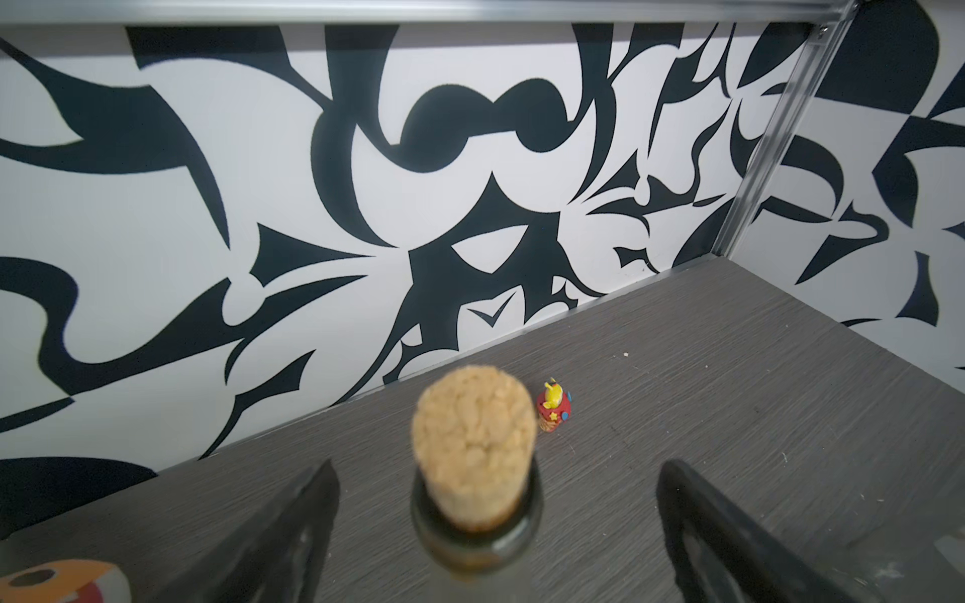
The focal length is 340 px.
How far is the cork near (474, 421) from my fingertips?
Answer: 47 mm
